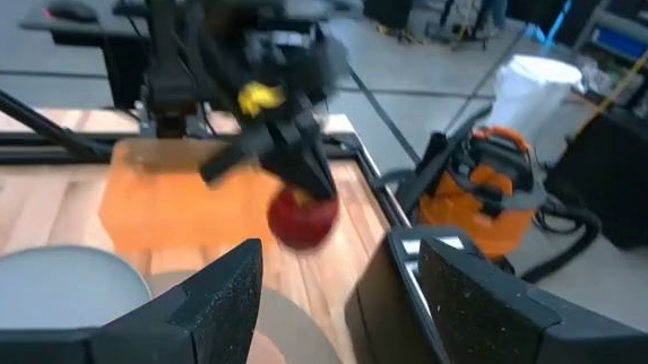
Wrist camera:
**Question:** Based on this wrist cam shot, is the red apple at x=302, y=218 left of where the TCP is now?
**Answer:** Yep.

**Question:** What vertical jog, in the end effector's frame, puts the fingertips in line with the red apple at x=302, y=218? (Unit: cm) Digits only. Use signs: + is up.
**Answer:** -9.5

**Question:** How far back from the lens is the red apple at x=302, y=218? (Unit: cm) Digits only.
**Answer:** 35.4

